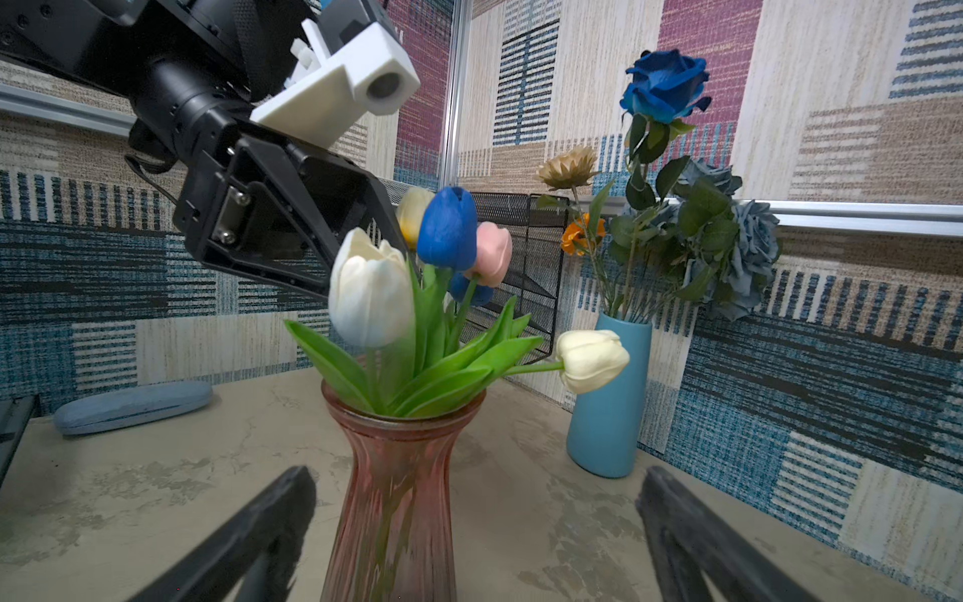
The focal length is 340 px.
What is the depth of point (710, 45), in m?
0.51
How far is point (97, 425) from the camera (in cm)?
44.4
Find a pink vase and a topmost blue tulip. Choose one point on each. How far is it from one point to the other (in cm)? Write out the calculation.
Pink vase: pixel (392, 559), depth ≈ 19.7 cm
Topmost blue tulip: pixel (449, 222), depth ≈ 17.9 cm
Gap in the image plane ≈ 18.3 cm
Depth gap = 19.7 - 17.9 = 1.8 cm
Straight-line distance = √(gap in the image plane² + depth gap²) = √(18.3² + 1.8²) = 18.4 cm
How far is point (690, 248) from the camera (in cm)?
43.2
